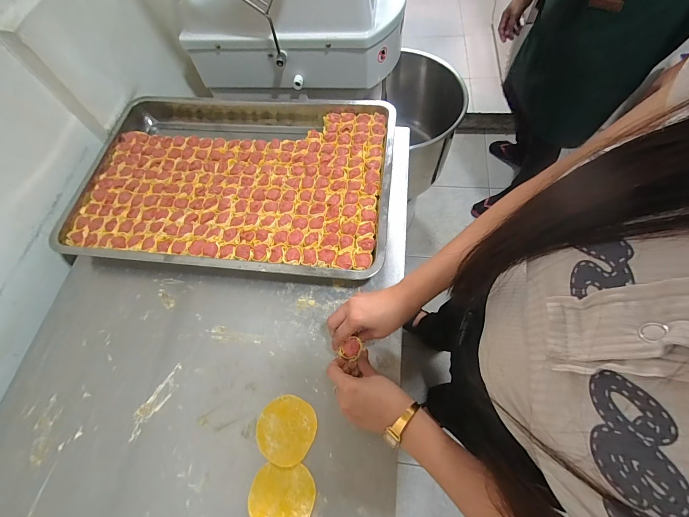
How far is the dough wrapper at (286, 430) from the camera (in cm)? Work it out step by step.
Endpoints: (286, 394), (286, 467)
Actual size: about 10.1 cm
Size in the image = 467 - 394 = 73 px
Focal length: about 310 px
Depth = focal length * actual size / size in the image = 310 * 10.1 / 73 = 42.9 cm
